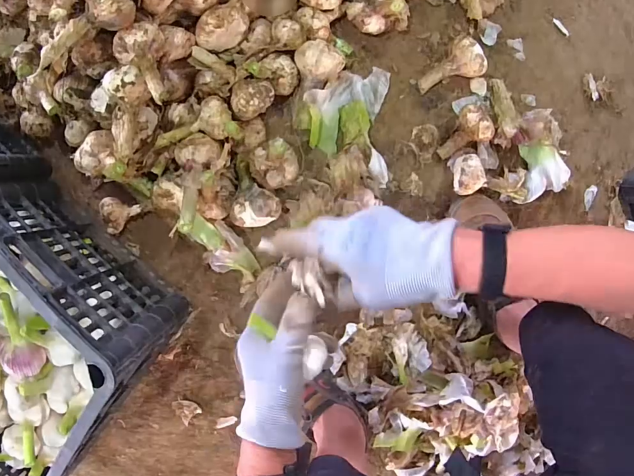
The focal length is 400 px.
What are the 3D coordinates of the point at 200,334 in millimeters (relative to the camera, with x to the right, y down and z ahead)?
(-158, 131, 511)

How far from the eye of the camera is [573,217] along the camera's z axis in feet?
1.634

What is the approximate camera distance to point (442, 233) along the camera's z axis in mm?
307

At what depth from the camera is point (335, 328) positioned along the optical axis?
512mm

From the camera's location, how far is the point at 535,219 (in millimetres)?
501

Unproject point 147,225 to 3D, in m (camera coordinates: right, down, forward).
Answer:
(-0.229, -0.020, 0.501)

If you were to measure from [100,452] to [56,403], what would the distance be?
176mm

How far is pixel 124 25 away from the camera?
30.8cm

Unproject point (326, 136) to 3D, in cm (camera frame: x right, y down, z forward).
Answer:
(1.3, -12.3, 46.9)

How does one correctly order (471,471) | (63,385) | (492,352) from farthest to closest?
1. (492,352)
2. (63,385)
3. (471,471)

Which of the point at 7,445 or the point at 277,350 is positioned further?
the point at 7,445

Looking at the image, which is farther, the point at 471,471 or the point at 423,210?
the point at 423,210

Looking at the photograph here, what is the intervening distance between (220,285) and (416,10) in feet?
1.509

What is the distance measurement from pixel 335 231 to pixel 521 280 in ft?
0.517

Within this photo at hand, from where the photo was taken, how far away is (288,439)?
30.8 centimetres

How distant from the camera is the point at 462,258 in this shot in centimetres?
29.1

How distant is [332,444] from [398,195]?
0.309 metres

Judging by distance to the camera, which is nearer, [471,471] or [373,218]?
[373,218]

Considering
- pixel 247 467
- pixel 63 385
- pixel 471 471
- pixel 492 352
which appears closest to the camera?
pixel 247 467

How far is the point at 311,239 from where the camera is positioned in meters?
0.329

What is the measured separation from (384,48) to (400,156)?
145 mm

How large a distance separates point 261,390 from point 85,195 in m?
0.388

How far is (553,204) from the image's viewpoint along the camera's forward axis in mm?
499
